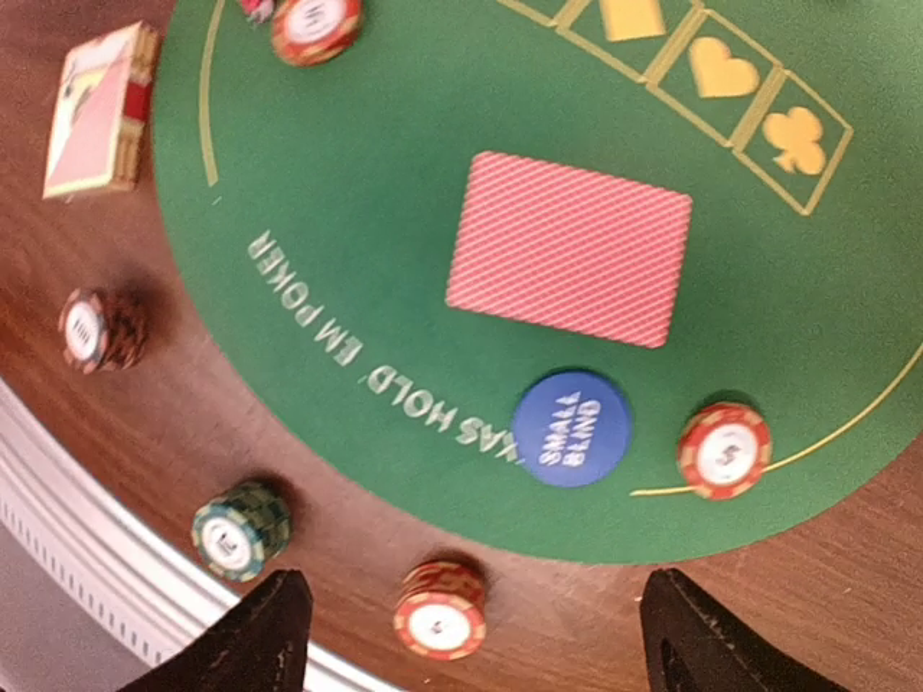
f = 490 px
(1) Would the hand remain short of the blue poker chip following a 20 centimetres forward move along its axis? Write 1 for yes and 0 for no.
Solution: 0
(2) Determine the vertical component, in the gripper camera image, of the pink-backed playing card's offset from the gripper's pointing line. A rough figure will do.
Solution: 5 centimetres up
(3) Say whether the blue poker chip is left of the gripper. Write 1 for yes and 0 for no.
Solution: 0
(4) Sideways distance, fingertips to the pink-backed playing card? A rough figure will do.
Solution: 4 centimetres right
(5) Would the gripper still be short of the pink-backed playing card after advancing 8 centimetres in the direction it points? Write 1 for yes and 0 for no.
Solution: 1
